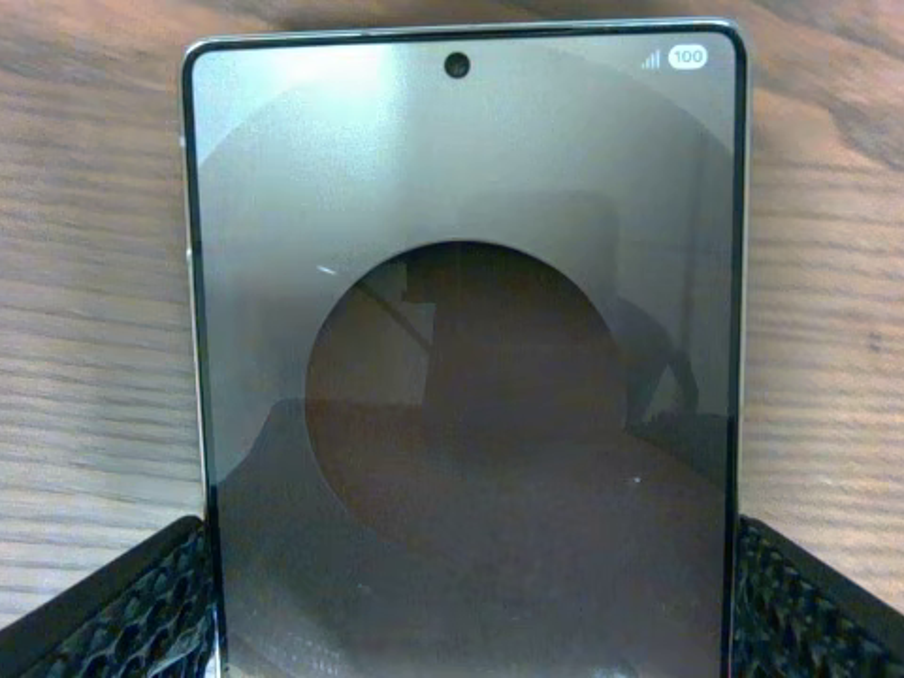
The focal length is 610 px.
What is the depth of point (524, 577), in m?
0.09
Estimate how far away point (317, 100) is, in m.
0.08
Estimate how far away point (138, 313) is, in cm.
11.3
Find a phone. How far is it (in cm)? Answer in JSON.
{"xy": [469, 185], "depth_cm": 8.5}
